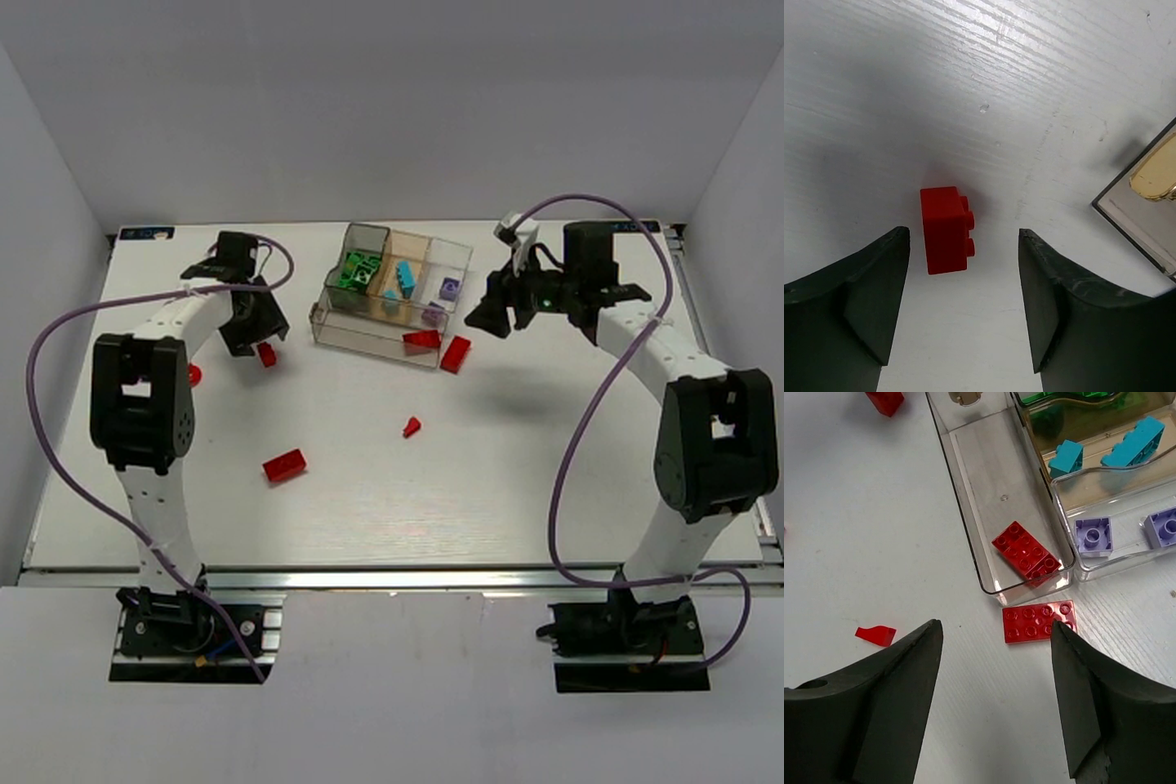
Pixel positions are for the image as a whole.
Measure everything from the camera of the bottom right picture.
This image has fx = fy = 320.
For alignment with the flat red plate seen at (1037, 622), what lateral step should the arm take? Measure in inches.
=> right: 1.2
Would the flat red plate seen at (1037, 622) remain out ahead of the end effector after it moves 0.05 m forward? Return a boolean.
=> True
